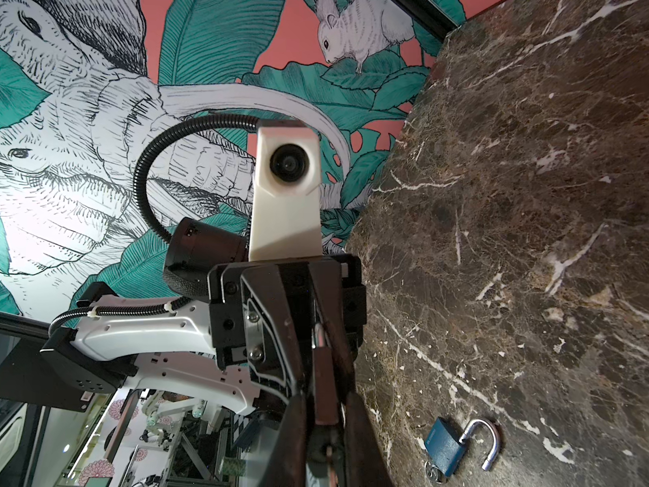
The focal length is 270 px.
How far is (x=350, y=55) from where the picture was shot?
0.64 metres

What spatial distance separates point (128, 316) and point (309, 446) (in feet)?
1.09

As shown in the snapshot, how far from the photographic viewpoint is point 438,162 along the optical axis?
0.48 metres

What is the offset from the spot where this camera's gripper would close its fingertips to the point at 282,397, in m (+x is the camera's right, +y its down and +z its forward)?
(-0.017, 0.010, 0.026)

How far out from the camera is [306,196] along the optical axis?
6.35 inches

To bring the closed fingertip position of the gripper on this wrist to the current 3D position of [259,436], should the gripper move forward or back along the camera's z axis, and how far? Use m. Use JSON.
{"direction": "back", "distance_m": 0.017}

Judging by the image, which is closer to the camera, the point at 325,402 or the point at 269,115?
the point at 325,402

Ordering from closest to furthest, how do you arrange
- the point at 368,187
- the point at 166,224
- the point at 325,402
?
the point at 325,402
the point at 166,224
the point at 368,187

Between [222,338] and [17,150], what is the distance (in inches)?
28.42

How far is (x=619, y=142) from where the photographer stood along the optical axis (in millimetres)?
250

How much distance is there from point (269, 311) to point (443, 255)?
0.33 m

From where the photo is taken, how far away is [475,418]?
264 millimetres

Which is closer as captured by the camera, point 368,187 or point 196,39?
point 196,39

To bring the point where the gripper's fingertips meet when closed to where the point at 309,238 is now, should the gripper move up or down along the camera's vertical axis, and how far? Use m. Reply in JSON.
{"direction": "up", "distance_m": 0.056}

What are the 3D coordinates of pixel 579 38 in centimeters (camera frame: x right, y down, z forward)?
(29.3, -22.0, 32.4)

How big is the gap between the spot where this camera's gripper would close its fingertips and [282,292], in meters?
0.06

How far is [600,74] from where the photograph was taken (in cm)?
28.8

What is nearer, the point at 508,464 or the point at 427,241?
the point at 508,464

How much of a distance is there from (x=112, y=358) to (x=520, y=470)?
0.44 metres

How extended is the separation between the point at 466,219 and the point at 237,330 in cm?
33.7

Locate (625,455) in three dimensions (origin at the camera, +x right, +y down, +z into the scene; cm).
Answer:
(20.2, 13.3, 17.9)

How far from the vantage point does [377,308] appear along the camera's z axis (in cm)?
48.8

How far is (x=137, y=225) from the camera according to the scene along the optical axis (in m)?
0.65

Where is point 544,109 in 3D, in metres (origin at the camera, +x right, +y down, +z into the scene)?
(0.261, -0.148, 0.331)

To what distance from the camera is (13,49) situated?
0.51 meters

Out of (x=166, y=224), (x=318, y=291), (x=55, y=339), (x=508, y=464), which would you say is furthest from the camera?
(x=166, y=224)

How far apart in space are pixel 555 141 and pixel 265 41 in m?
0.56
